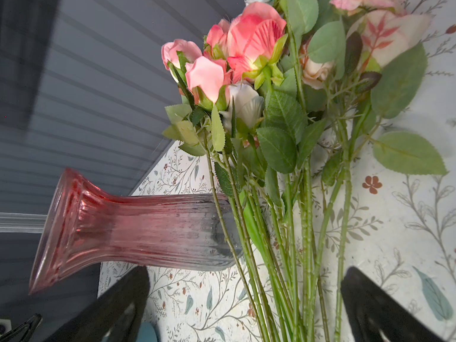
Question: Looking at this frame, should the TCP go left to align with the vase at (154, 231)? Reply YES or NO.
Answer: YES

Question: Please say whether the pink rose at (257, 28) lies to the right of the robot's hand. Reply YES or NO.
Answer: YES

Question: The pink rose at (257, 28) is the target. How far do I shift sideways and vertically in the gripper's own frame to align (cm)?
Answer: right 1.4 cm; up 11.1 cm

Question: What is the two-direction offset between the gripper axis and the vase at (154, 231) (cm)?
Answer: left 9.6 cm; down 6.9 cm

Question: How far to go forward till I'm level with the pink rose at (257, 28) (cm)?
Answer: 17.1 cm

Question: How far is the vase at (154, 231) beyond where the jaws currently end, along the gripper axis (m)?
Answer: 0.100 m

